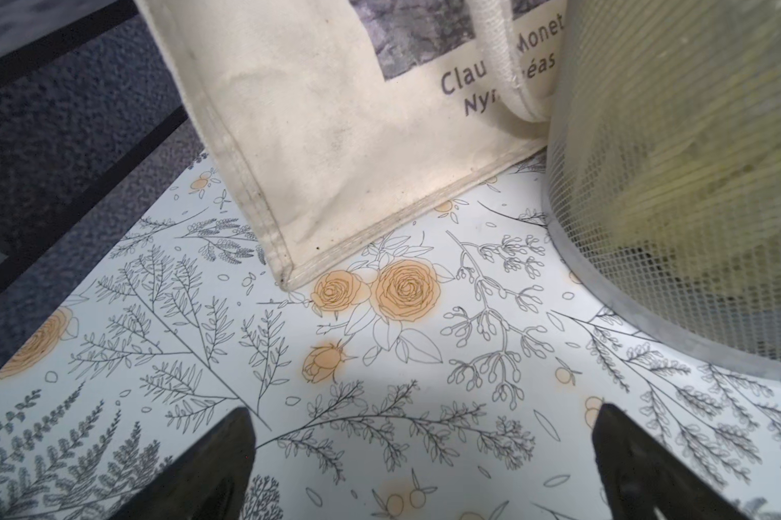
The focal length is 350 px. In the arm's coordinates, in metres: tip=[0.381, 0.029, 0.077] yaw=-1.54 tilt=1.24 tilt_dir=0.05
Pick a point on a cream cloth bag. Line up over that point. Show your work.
Cream cloth bag: at (309, 24)
Where the gripper would land: (432, 472)
Error right in the image ~ -0.047 m
Error up in the image ~ 0.145 m
Image right, in the arm's axes = (cos(yaw), sin(yaw)) = (cos(-1.54), sin(-1.54)) = (0.031, -1.000)
Image up, in the arm's axes = (-sin(yaw), cos(yaw)) = (1.000, 0.031)
Move = error right * image right + error up * image up = -0.047 * (0.031, -1.000) + 0.145 * (1.000, 0.031) = (0.144, 0.051) m
Goal = tip + move = (0.381, 0.029) + (0.144, 0.051) = (0.525, 0.080) m
Length of the move = sqrt(0.144**2 + 0.051**2) = 0.153 m
Lined up before the move (within 0.02 m)? 0.153 >= 0.02, so no
